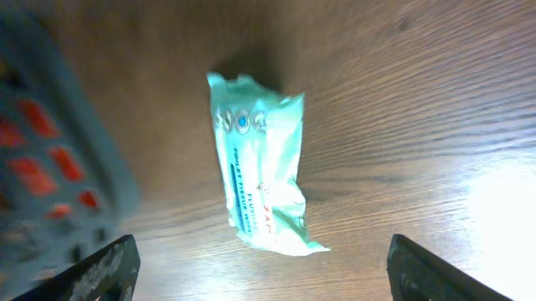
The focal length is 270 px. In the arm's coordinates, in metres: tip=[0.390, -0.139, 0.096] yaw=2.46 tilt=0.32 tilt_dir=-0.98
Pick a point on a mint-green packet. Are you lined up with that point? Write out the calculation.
Mint-green packet: pixel (257, 115)
Going straight down, the gripper lands at: (312, 153)
Error right in the picture ≈ -0.025 m
Error up in the picture ≈ 0.032 m
Picture right, in the arm's axes = (cos(yaw), sin(yaw)) = (cos(2.46), sin(2.46)) = (-0.777, 0.630)
Picture up, in the arm's axes = (-sin(yaw), cos(yaw)) = (-0.630, -0.777)
Move = error right · picture right + error up · picture up = -0.025 · (-0.777, 0.630) + 0.032 · (-0.630, -0.777) = (-0.001, -0.041) m
Target = tip + move = (0.390, -0.139) + (-0.001, -0.041) = (0.389, -0.180) m
Distance to move = √((-0.001)² + (-0.041)²) = 0.041 m
Lined up (within 0.02 m)? 0.041 ≥ 0.02, so no
